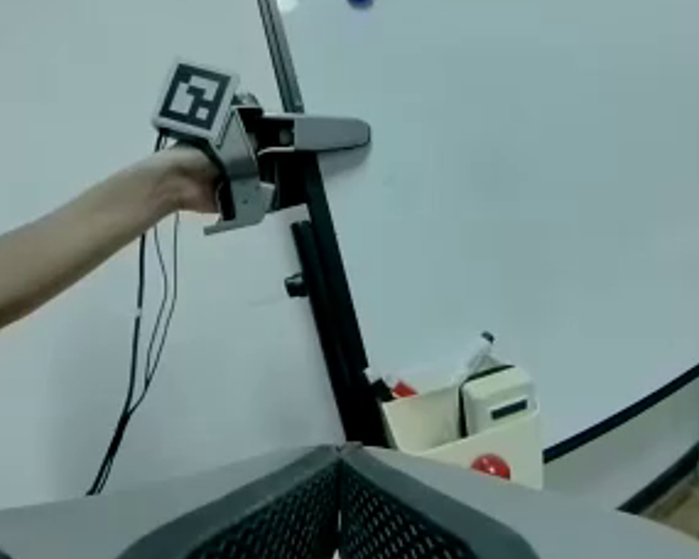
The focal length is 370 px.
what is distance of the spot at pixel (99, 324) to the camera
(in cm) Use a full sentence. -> The distance from the camera to the spot at pixel (99, 324) is 67.8 centimetres.
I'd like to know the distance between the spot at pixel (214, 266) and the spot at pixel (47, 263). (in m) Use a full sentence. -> In the real scene, the spot at pixel (214, 266) and the spot at pixel (47, 263) are separated by 0.421 metres, point to point.
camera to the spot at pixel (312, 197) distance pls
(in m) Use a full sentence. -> The camera is separated from the spot at pixel (312, 197) by 0.368 metres.
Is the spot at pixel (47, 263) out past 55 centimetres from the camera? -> no
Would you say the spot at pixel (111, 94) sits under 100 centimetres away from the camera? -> yes
